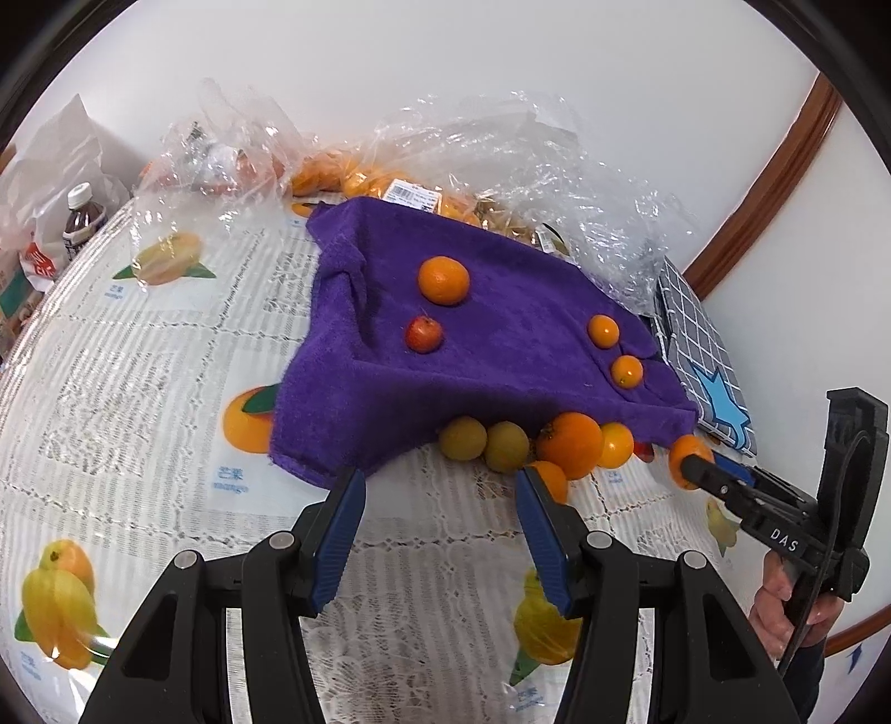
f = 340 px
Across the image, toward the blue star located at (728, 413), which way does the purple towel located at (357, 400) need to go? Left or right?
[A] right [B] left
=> A
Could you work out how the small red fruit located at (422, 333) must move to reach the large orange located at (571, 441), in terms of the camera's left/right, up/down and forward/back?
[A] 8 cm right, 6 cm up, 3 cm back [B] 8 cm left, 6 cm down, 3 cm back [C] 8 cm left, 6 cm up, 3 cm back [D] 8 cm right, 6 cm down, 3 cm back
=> D
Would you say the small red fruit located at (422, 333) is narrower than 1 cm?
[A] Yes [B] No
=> B
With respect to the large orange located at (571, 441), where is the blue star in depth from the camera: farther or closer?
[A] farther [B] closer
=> A
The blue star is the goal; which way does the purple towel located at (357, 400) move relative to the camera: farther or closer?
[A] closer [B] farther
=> B
